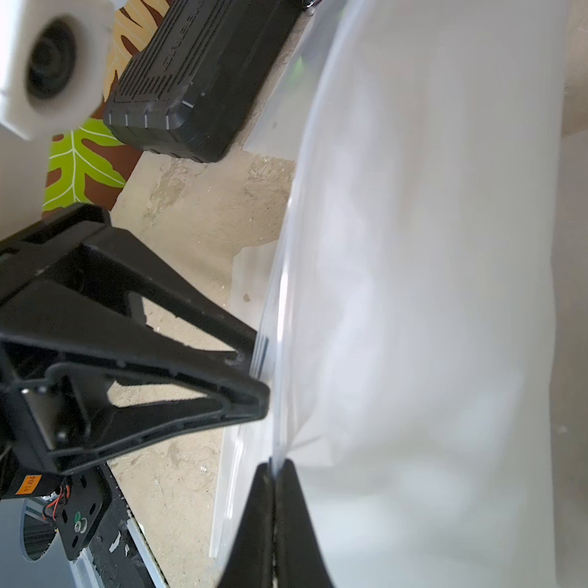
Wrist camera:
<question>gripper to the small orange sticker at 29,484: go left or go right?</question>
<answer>left</answer>
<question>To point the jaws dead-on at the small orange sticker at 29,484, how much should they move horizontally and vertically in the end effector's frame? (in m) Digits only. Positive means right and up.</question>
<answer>[-0.26, -0.24]</answer>
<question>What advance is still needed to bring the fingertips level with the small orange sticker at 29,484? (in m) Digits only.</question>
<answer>0.17</answer>
